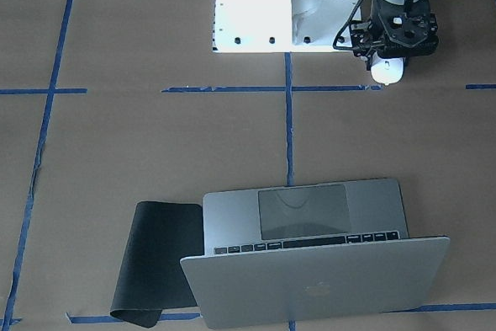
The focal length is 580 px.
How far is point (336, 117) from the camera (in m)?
0.975
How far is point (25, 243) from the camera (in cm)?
85.8
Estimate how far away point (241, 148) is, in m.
0.944
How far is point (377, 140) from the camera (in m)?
0.964
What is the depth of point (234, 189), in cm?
90.8
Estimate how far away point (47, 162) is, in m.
0.919
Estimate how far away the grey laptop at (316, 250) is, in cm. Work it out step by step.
Opposite edges: (309, 183), (322, 318)
Physical span: about 21.6 cm
Span in pixels = sqrt((322 - 309)^2 + (318 - 183)^2) = 136 px
Distance = focal length * physical span / span in pixels = 580 * 21.6 / 136 = 92.1 cm
